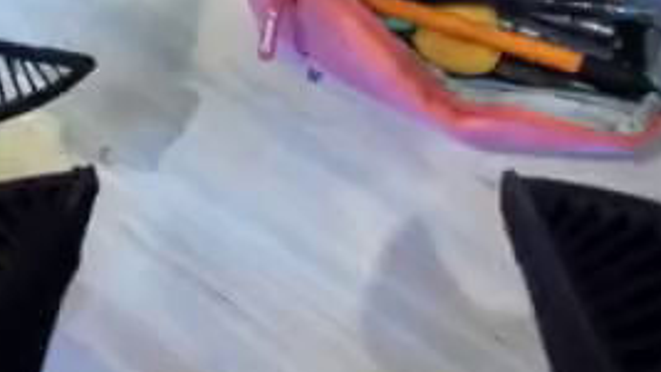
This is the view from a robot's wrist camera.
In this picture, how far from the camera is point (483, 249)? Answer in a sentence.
In camera coordinates, point (483, 249) has a depth of 46.1 centimetres.
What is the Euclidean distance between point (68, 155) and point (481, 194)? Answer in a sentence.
The 3D distance between point (68, 155) and point (481, 194) comes to 23.7 centimetres.
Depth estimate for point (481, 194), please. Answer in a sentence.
The range from the camera to point (481, 194) is 46.1 centimetres.
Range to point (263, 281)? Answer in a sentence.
Seen from the camera, point (263, 281) lies at a depth of 49.0 centimetres.
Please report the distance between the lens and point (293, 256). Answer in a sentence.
The distance between the lens and point (293, 256) is 48.6 centimetres.
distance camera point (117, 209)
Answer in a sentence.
The scene depth at point (117, 209) is 51.2 centimetres.
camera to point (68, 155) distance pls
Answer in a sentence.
The camera is separated from point (68, 155) by 52.1 centimetres.
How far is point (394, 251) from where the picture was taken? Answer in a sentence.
In camera coordinates, point (394, 251) has a depth of 47.3 centimetres.
